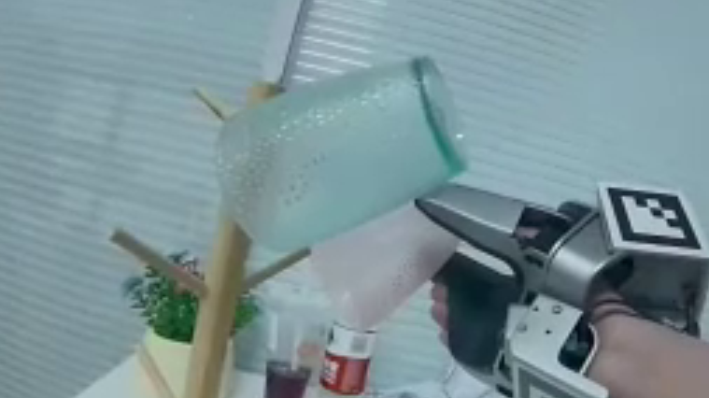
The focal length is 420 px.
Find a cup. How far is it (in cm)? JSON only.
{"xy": [337, 152], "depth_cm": 17.0}
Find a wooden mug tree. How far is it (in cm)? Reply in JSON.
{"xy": [217, 290], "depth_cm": 22.9}
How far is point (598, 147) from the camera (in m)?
0.660
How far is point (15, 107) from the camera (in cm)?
59.8
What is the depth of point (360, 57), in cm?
63.9
